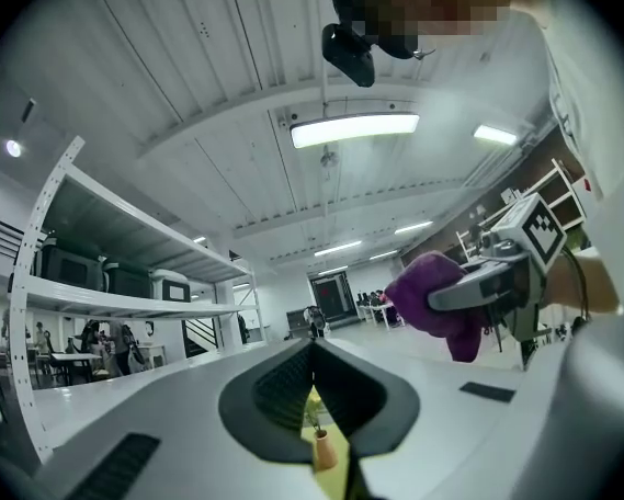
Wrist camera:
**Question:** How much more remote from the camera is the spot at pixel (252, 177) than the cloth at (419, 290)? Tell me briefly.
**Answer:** Around 1.72 meters deeper.

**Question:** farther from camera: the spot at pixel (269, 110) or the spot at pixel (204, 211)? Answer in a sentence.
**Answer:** My answer is the spot at pixel (204, 211).

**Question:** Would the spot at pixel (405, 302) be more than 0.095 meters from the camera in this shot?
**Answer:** yes

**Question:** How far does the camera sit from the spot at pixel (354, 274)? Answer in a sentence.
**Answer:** It's about 5.66 meters away.

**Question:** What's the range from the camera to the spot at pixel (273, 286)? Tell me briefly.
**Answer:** 5.13 meters from the camera.

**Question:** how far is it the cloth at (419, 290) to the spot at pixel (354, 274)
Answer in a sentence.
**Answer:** I get 5.71 meters.

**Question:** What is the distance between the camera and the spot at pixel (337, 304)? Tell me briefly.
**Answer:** 5.49 meters from the camera.

